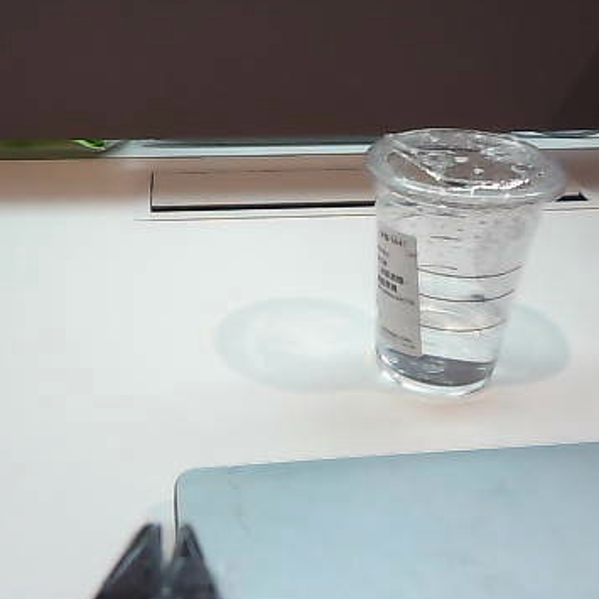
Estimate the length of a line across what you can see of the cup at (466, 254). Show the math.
Real size ≈ 13.8 cm
Edge pixels: (466, 130), (466, 392)
Apparent size = 392 − 130 = 262 px
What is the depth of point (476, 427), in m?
0.39
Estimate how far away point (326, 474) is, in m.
0.32
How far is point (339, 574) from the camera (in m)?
0.28
